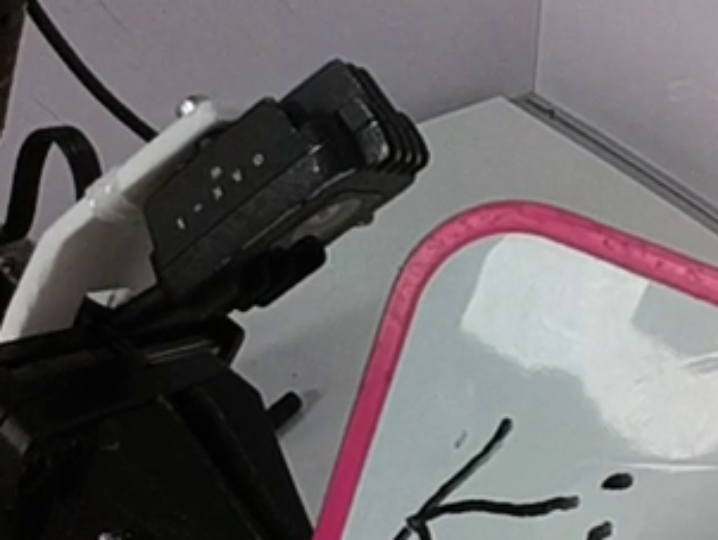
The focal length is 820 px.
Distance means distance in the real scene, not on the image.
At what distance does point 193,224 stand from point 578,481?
0.281ft

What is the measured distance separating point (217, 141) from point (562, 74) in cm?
60.6

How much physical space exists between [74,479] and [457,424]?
0.080 m

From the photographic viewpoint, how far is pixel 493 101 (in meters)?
0.697

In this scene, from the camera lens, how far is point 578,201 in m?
0.569

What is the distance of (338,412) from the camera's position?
43.7 cm

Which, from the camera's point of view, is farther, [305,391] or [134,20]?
[134,20]

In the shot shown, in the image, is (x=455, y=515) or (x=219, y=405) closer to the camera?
(x=455, y=515)

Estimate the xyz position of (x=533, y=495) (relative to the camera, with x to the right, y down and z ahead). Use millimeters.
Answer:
(31, 41, 142)

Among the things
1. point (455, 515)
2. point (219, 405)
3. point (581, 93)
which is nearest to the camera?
point (455, 515)

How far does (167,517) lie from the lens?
158mm

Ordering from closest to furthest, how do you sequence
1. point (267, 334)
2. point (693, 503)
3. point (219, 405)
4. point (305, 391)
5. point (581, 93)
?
1. point (693, 503)
2. point (219, 405)
3. point (305, 391)
4. point (267, 334)
5. point (581, 93)

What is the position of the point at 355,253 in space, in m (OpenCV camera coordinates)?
(-0.002, -0.011, 0.542)

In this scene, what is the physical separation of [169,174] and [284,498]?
76 mm

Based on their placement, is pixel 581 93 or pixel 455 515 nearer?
pixel 455 515

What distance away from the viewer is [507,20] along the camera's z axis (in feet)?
2.245

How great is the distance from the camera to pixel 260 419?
19.3cm

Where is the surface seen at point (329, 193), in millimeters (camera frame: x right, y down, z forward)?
(-5, -14, 147)

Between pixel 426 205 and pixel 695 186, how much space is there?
0.216 m

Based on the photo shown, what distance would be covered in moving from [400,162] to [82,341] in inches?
3.21

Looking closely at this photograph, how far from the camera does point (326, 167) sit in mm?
142

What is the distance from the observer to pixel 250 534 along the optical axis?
0.163m

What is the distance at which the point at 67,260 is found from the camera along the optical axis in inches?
6.56
